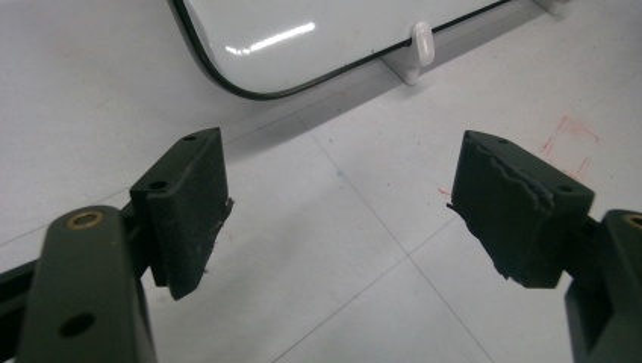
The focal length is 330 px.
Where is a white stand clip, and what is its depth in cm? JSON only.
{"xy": [406, 59], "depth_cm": 18.7}
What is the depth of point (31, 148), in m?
0.144
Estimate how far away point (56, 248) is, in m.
0.061
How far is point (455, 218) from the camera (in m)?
0.163
